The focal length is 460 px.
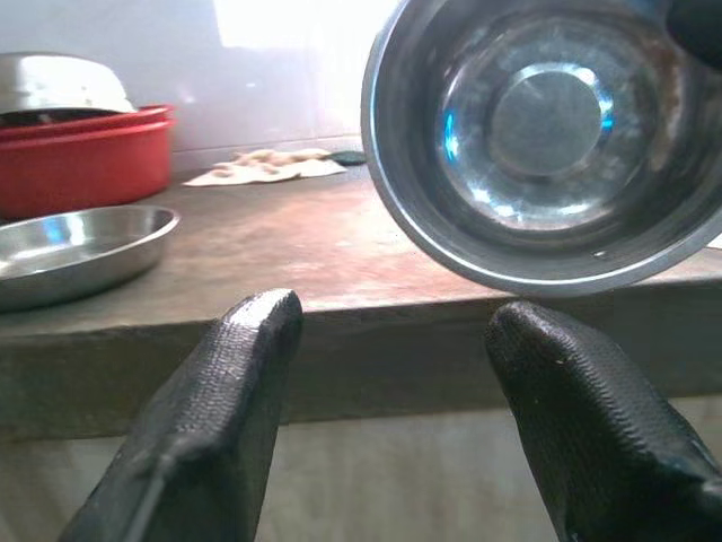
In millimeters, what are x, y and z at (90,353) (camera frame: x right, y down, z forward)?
(-156, 49, 257)

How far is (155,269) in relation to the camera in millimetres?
307

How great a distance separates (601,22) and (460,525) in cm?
34.1

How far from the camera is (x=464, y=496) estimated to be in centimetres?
33.3

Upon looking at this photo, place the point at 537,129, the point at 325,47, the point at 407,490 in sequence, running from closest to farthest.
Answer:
the point at 537,129 → the point at 407,490 → the point at 325,47

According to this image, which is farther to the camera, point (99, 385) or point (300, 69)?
point (300, 69)

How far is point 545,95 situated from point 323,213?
219 millimetres

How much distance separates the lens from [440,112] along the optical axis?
9.72 inches

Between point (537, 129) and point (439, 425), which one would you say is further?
point (439, 425)

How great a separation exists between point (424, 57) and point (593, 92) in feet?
0.284

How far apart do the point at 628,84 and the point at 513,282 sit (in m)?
0.112

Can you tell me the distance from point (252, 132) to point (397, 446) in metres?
0.638

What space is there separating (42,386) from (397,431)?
0.220m

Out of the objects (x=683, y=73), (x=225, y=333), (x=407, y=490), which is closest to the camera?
(x=225, y=333)

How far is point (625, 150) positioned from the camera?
0.226m

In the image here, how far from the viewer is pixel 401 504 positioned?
13.32 inches

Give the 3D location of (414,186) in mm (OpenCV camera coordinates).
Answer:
(25, -42, 240)

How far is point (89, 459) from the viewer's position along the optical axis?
0.308 meters

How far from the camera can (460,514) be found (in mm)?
342

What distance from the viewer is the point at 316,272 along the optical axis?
0.279 meters

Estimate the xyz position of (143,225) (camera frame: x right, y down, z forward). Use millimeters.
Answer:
(-187, -36, 383)

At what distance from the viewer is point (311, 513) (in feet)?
1.126

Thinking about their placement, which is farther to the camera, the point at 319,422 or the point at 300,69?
the point at 300,69
